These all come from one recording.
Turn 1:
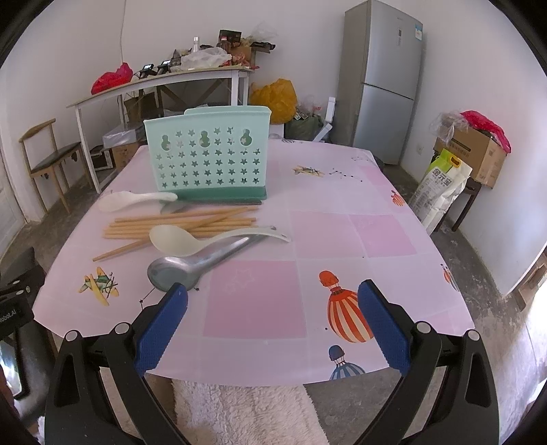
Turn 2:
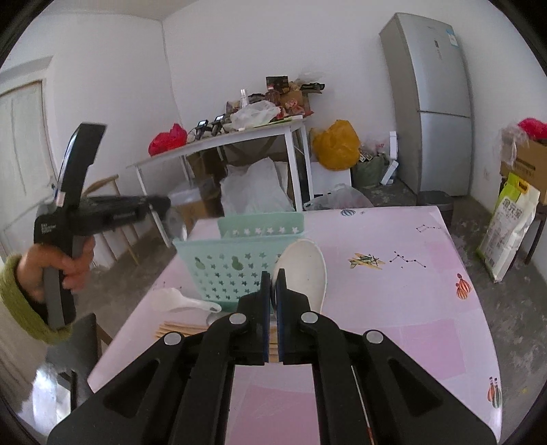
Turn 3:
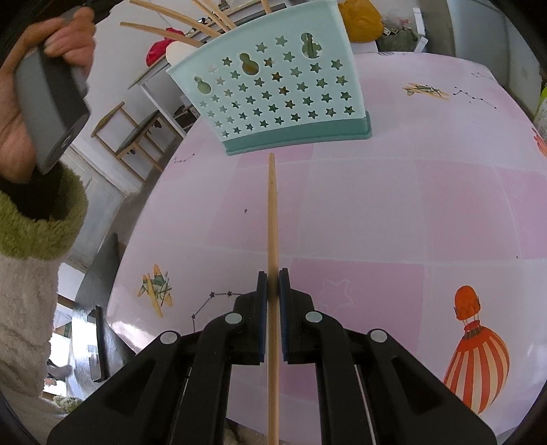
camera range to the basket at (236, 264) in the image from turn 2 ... 268 mm
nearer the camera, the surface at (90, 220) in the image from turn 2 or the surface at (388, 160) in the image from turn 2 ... The surface at (90, 220) in the image from turn 2
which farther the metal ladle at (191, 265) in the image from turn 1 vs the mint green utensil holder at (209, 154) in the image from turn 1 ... The mint green utensil holder
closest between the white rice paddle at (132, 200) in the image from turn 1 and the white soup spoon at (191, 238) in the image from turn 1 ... The white soup spoon
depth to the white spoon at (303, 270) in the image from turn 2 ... 143 mm
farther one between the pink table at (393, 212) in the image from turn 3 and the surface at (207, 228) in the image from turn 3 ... The surface at (207, 228) in the image from turn 3
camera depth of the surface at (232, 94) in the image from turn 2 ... 1872 mm
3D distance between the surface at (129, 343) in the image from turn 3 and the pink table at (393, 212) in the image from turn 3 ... 290 mm
